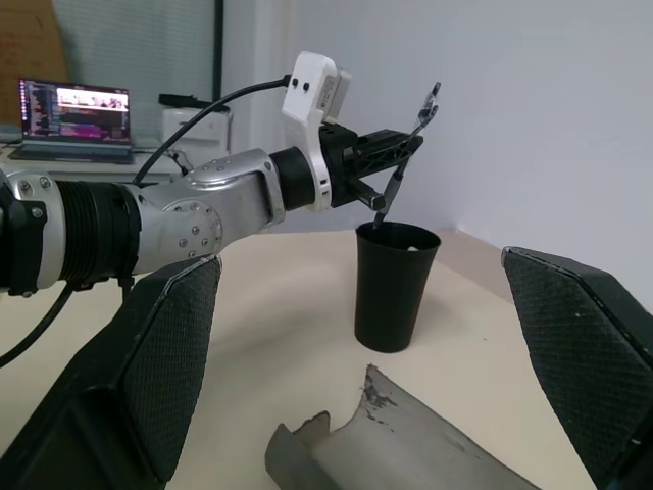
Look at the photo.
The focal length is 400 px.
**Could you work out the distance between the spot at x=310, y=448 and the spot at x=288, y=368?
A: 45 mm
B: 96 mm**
B: 96 mm

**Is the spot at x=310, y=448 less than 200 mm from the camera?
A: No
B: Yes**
A: No

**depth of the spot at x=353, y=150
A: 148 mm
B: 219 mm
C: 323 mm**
C: 323 mm

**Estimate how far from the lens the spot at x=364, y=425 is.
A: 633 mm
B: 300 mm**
B: 300 mm

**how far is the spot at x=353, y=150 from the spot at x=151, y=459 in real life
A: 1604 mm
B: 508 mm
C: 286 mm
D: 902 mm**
C: 286 mm

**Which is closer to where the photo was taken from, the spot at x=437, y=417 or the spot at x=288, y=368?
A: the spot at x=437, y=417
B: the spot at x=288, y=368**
A: the spot at x=437, y=417

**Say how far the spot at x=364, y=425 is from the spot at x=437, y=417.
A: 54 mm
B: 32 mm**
A: 54 mm

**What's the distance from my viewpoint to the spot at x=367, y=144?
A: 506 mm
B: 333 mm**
B: 333 mm

